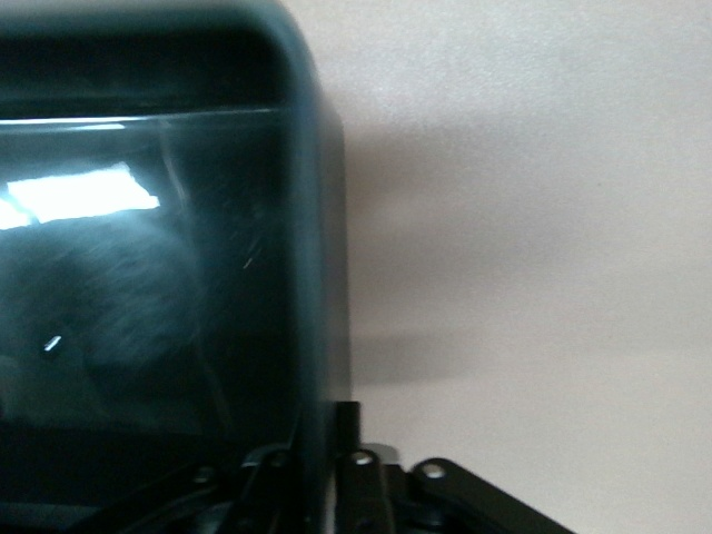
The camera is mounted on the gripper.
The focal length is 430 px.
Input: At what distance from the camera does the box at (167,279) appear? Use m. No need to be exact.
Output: 0.23 m.
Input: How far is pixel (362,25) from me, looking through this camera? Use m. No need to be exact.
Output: 0.17 m.
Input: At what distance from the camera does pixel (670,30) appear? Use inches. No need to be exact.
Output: 6 in.
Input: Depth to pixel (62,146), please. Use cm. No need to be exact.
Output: 21 cm.
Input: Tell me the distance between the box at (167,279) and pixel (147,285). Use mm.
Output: 12 mm.
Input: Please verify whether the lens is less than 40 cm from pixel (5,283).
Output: Yes.
